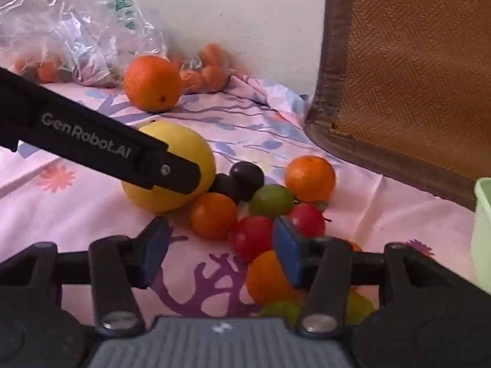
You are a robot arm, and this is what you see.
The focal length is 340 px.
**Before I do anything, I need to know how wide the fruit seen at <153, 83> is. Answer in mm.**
about 69mm

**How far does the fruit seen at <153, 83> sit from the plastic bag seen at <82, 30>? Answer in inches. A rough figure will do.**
about 7in

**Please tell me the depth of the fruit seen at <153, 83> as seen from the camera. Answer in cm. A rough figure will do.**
about 36cm

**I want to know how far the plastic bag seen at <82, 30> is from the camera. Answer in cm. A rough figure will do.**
about 45cm

